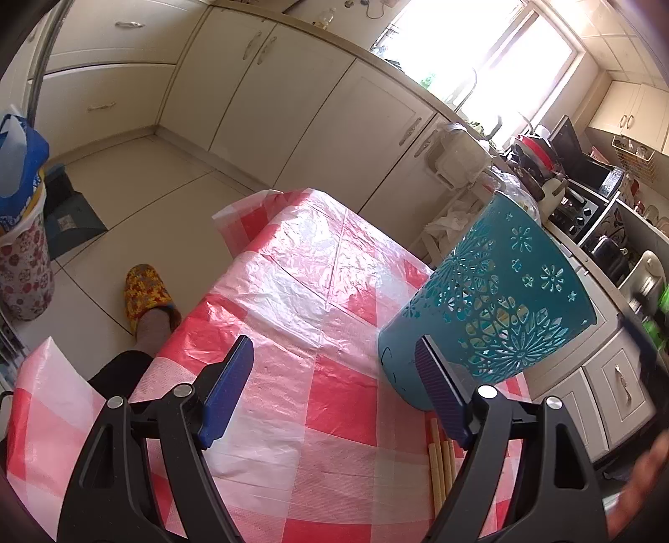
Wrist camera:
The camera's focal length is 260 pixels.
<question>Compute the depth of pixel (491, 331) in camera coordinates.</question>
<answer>137 mm</answer>
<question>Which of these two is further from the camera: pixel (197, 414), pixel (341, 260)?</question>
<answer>pixel (341, 260)</answer>
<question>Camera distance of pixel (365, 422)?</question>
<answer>152 mm</answer>
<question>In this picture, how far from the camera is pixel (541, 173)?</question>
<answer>959 mm</answer>
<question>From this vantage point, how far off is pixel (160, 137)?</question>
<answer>960 mm</answer>
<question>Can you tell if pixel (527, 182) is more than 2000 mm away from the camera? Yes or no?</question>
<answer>no</answer>
